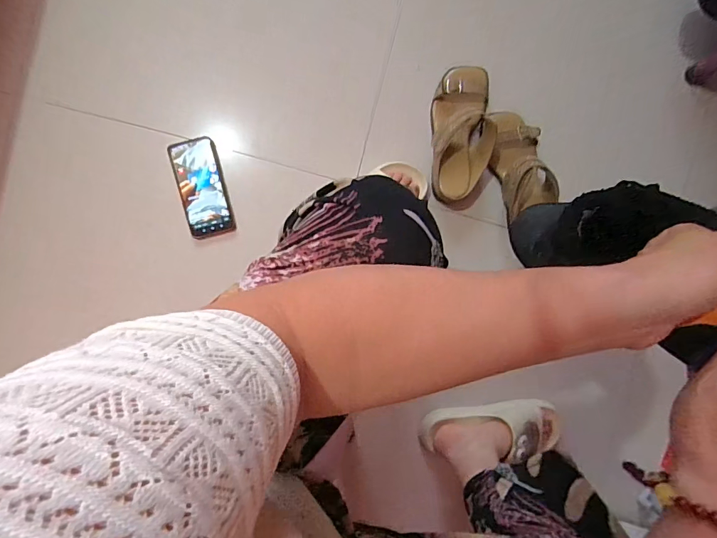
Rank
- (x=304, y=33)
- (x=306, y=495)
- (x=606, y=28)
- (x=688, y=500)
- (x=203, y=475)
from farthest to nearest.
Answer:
1. (x=606, y=28)
2. (x=304, y=33)
3. (x=306, y=495)
4. (x=688, y=500)
5. (x=203, y=475)

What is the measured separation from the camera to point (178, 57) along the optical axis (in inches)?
27.58

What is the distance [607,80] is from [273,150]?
701mm

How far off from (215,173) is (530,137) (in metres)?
0.56

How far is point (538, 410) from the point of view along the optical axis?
29.13 inches

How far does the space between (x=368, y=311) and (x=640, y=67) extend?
90.5 cm

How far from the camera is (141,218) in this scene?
0.71 m

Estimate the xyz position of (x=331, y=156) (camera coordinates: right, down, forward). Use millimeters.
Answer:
(-49, -202, 736)

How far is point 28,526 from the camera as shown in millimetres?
78

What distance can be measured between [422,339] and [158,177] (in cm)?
66.1

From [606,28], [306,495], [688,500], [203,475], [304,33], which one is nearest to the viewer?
[203,475]

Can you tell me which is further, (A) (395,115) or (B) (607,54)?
(B) (607,54)

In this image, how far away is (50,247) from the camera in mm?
697

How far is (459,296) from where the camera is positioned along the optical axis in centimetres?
22.1

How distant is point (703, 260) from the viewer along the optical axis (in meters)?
0.22

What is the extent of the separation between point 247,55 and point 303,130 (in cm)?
15.4

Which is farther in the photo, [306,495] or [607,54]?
[607,54]

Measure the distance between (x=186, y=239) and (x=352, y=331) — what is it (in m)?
0.60

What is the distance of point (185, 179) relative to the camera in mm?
712

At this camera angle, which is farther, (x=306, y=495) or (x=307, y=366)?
(x=306, y=495)

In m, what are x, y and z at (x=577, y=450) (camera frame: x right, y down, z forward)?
(0.416, 0.343, 0.780)

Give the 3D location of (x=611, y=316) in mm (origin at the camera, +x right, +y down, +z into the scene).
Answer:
(138, 26, 225)

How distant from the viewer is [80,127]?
27.45 inches
